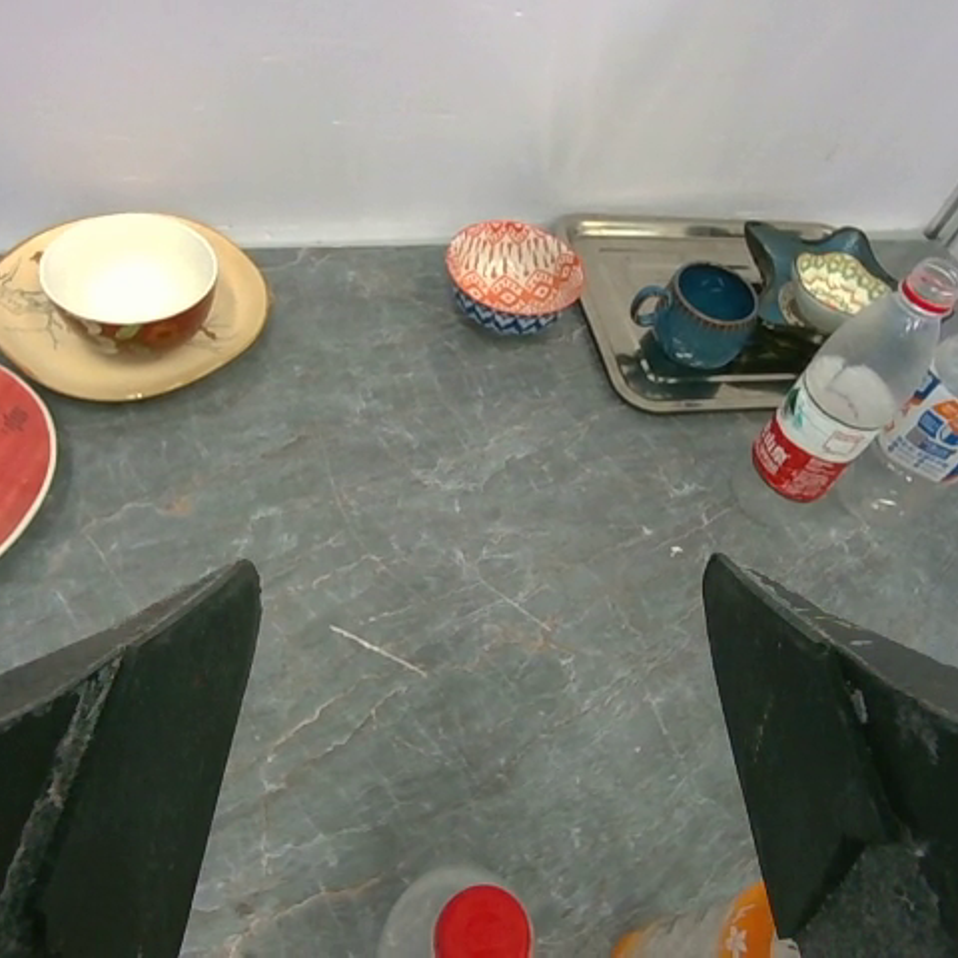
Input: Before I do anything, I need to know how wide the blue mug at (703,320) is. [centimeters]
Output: Approx. 9.4 centimeters.
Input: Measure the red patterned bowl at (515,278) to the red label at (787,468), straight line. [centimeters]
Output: Approx. 29.1 centimeters.
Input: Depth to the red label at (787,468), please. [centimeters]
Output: Approx. 54.8 centimeters.
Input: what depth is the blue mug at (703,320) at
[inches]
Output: Approx. 25.1 inches.
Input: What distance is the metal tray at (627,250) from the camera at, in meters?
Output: Approx. 0.779 meters.
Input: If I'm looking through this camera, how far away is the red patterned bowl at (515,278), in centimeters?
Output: Approx. 69.2 centimeters.
